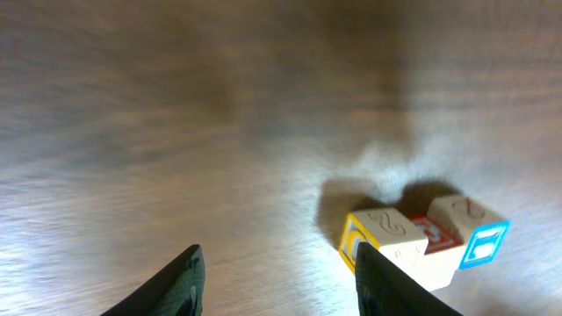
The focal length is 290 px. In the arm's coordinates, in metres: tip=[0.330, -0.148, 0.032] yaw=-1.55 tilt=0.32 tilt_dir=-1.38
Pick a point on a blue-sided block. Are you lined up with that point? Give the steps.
Blue-sided block: at (488, 235)
Spot straight below the gripper: (250, 194)
Error right in the picture ≈ 0.130 m
Error up in the picture ≈ -0.034 m
Picture right, in the arm's axes = (cos(yaw), sin(yaw)) = (cos(-1.55), sin(-1.55)) = (0.021, -1.000)
Picture up, in the arm's axes = (-sin(yaw), cos(yaw)) = (1.000, 0.021)
Move = error right × picture right + error up × picture up = 0.130 × (0.021, -1.000) + (-0.034) × (1.000, 0.021) = (-0.031, -0.131) m
New position = tip + move = (0.330, -0.148) + (-0.031, -0.131) = (0.299, -0.279) m
Length of the move = √((-0.031)² + (-0.131)²) = 0.135 m
Lined up (within 0.02 m)? 0.135 ≥ 0.02, so no
